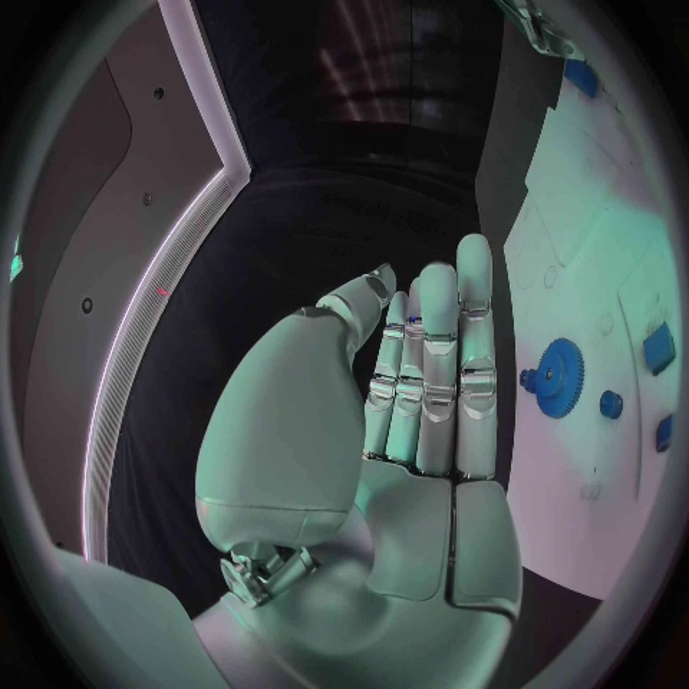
(1) Of the spot at (383, 177) and the spot at (513, 350), which sits deeper in the scene?
Solution: The spot at (383, 177)
(2) i need the depth for the spot at (200, 409)
Solution: 644 millimetres
(3) How far from the camera would you say the spot at (323, 144) is?
Solution: 939 millimetres
(4) What's the camera's distance to the spot at (190, 289)?
Solution: 872 millimetres
(5) what depth is the spot at (198, 261) at
Solution: 937 millimetres
(6) Give me the depth of the spot at (217, 272).
Solution: 869 millimetres
(7) Any idea how far the spot at (323, 144) is from the spot at (217, 272)?
Solution: 869 millimetres
